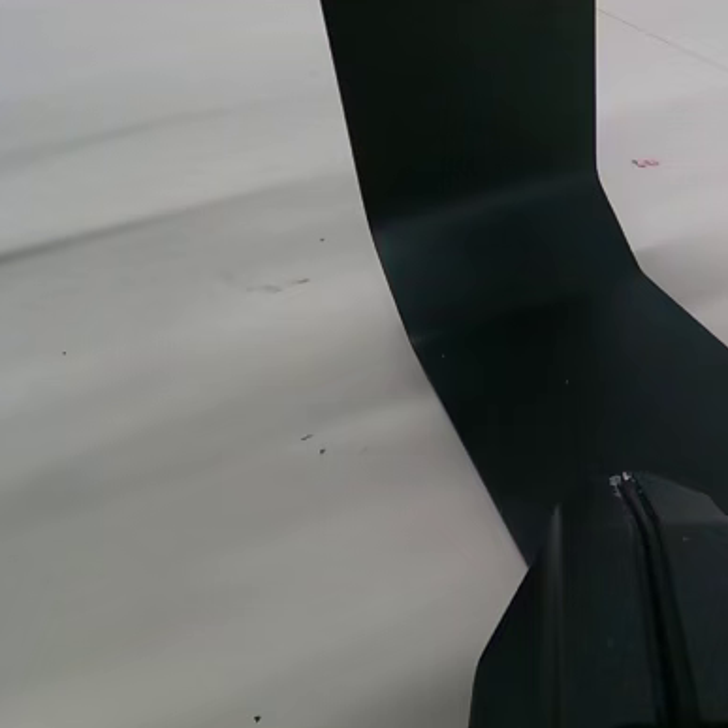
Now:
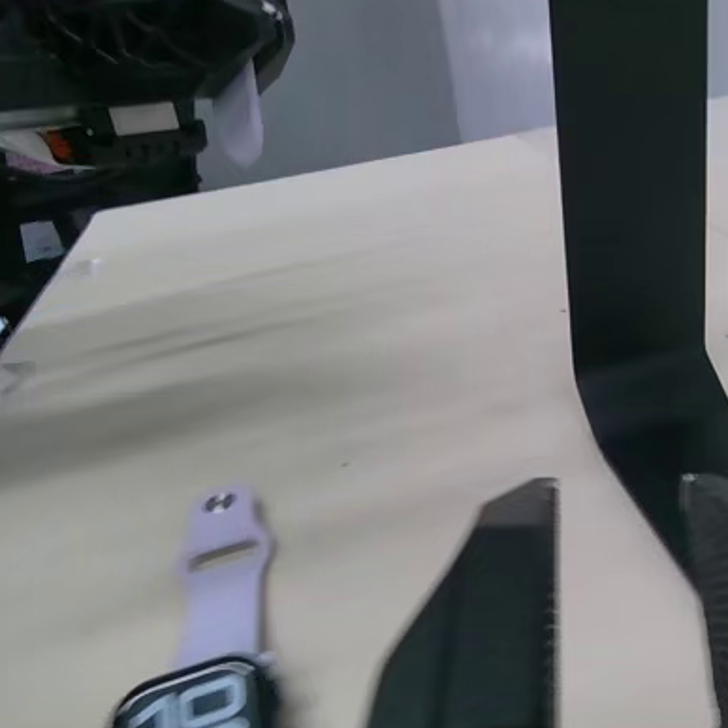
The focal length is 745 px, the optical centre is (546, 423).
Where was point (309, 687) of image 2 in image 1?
out of view
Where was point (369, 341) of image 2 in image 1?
[72, 174]
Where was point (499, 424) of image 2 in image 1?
[250, 309]
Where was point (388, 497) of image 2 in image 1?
[13, 457]
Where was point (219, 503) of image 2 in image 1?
out of view
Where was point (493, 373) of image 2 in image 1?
[258, 223]
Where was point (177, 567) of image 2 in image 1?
out of view
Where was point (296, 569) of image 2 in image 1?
out of view
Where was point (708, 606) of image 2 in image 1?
on the gripper
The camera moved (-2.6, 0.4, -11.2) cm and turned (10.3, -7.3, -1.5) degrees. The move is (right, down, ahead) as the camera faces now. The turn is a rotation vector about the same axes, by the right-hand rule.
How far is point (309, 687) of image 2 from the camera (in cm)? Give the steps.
In image 1: out of view, so can't triangulate
Depth by eye ~ 19.2 cm
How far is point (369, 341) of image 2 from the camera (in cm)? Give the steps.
In image 1: (72, 174)
Lens distortion: small
With the camera's turn undone = (72, 174) rotated by (-10.3, 7.3, 1.5) degrees = (216, 318)
Parallax in x = 216 - 369 = -153 px
Pixels from centre = 216 - 546 = -330 px
Depth = (focal length * move right - pixels from centre * move ahead) / parallax = (745 * (-2.6) - (-330) * (-11.2)) / (-153) = (-1937 - 3696) / (-153) = -5633 / (-153) = 36.8 cm
